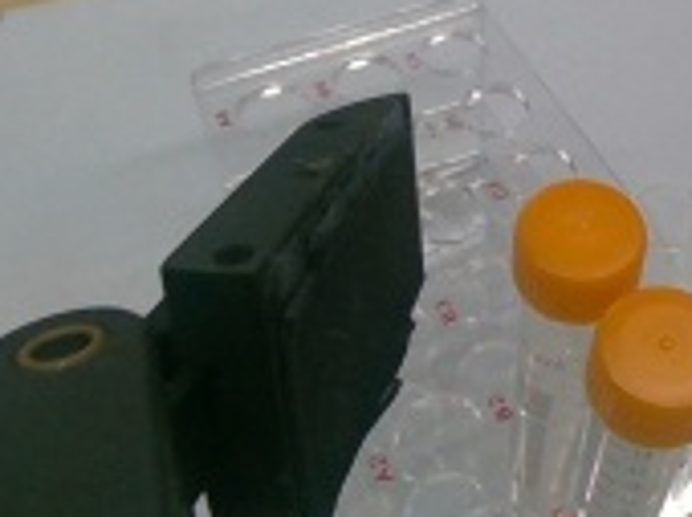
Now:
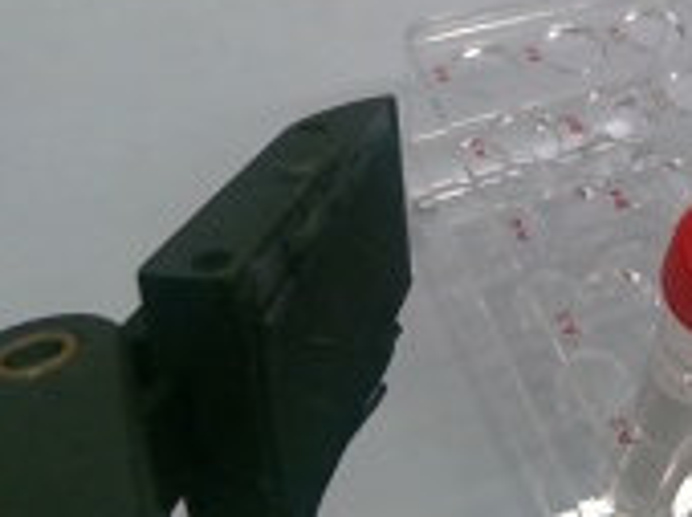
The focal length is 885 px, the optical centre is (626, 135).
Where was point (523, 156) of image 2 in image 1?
hidden
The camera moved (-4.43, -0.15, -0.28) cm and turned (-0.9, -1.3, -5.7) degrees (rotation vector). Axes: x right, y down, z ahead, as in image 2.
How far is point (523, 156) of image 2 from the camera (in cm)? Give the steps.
Match in image 1: hidden, so can't triangulate
Depth: about 20.3 cm
